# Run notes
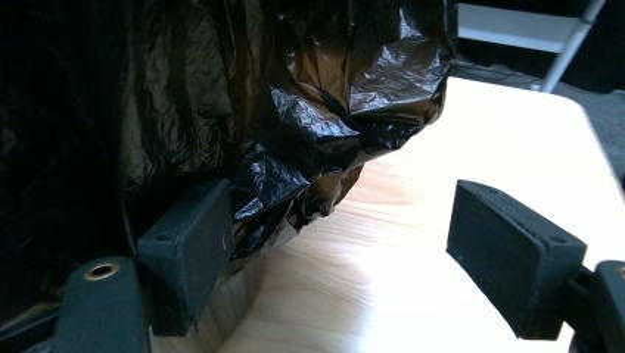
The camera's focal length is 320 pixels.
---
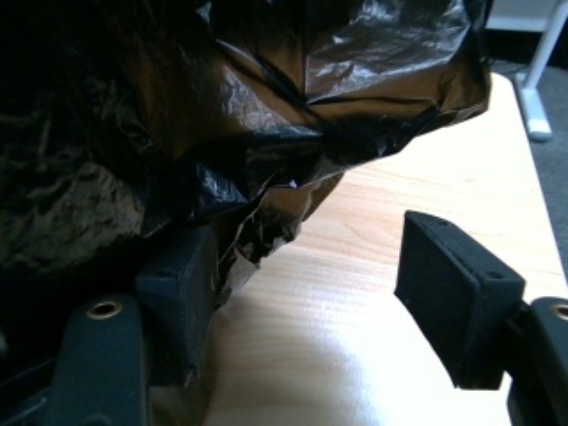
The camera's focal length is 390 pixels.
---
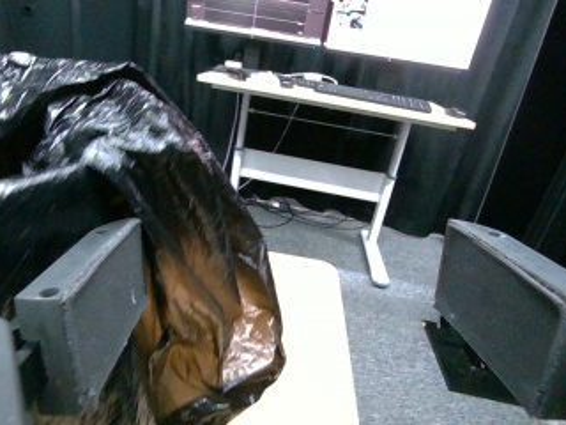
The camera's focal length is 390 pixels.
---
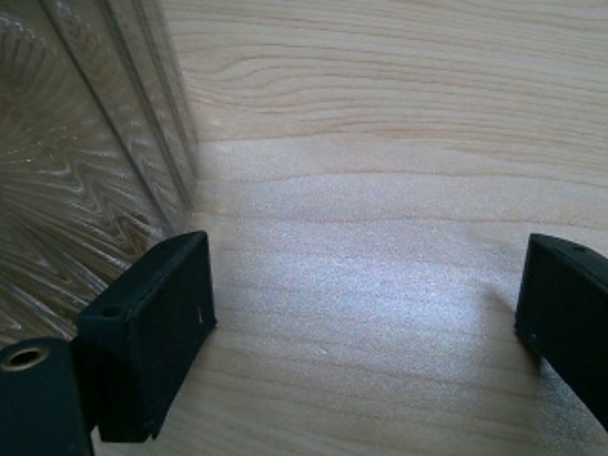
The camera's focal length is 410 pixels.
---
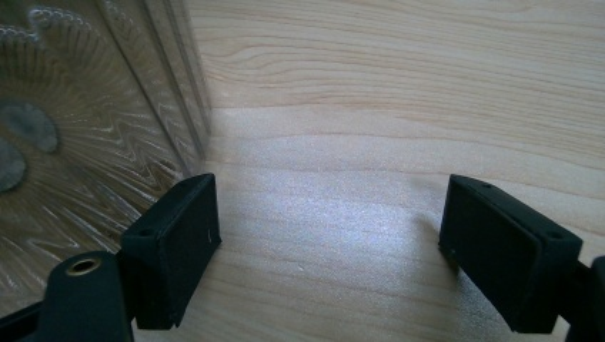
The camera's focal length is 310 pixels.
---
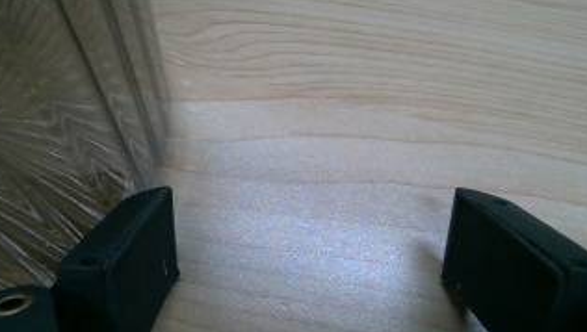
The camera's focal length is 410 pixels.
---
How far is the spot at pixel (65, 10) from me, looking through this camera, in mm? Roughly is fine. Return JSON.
{"estimate_mm": 62}
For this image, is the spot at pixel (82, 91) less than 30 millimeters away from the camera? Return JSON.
{"estimate": false}
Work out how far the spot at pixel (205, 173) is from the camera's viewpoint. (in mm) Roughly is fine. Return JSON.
{"estimate_mm": 119}
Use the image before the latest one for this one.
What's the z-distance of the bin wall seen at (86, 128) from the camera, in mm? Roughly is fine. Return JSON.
{"estimate_mm": 66}
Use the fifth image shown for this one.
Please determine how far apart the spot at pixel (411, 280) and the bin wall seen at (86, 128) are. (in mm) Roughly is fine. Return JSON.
{"estimate_mm": 97}
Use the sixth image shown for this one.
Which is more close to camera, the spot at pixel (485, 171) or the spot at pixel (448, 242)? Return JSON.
{"estimate": "spot at pixel (448, 242)"}
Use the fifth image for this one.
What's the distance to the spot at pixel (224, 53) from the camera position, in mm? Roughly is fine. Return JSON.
{"estimate_mm": 149}
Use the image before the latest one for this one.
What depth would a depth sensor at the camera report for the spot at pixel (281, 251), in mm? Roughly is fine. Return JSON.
{"estimate_mm": 102}
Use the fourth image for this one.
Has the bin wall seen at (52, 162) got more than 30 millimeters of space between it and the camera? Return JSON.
{"estimate": true}
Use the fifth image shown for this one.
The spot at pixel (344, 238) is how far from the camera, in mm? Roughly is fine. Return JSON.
{"estimate_mm": 104}
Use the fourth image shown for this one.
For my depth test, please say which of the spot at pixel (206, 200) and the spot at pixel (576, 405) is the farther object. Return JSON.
{"estimate": "spot at pixel (206, 200)"}
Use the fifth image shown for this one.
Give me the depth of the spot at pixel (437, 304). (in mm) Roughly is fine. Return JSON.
{"estimate_mm": 95}
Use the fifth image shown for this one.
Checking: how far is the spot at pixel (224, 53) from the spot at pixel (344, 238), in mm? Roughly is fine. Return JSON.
{"estimate_mm": 104}
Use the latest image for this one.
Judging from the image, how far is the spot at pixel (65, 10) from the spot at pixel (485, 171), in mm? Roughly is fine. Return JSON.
{"estimate_mm": 115}
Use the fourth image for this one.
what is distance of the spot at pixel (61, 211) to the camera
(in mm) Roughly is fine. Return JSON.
{"estimate_mm": 76}
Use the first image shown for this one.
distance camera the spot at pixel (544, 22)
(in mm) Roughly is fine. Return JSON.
{"estimate_mm": 1406}
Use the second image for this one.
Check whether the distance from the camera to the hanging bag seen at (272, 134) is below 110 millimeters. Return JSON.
{"estimate": true}
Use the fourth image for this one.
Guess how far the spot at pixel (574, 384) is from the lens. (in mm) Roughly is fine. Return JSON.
{"estimate_mm": 71}
